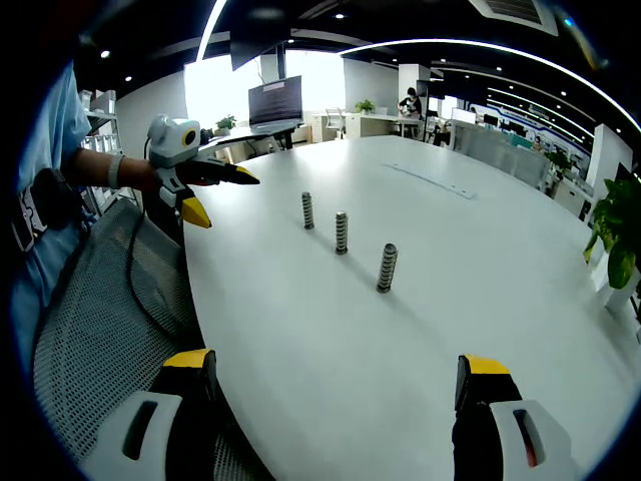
**Say how far pixel (204, 253) is from the springs located at (341, 231). Report lengths in mm.**
217 mm.

**Report the point-to-point distance between pixel (351, 371) and pixel (407, 176). Report lengths in mm.**
508 mm.

**Which is more close to camera, pixel (188, 205) or the springs located at (341, 231)?**
Pixel (188, 205).

